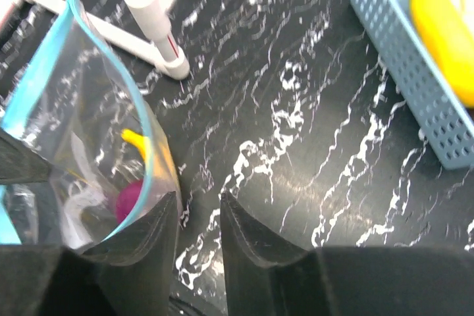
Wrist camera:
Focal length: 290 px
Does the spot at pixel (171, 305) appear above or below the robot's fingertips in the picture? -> below
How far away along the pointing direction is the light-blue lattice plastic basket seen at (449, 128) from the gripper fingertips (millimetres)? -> 142 millimeters
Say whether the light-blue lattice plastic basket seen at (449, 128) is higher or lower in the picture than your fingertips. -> higher
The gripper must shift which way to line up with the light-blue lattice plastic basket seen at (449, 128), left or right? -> right
